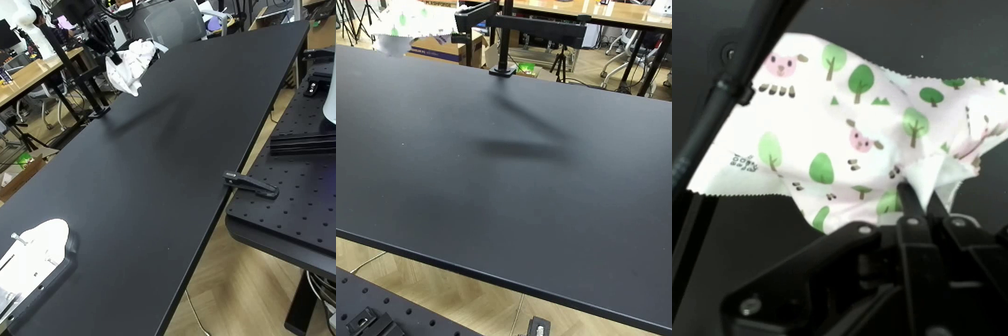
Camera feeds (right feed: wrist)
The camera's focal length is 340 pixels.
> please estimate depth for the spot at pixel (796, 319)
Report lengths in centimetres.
about 8.8 centimeters
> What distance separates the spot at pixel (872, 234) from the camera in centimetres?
about 11.8 centimeters
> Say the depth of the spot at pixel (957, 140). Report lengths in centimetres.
about 17.5 centimeters
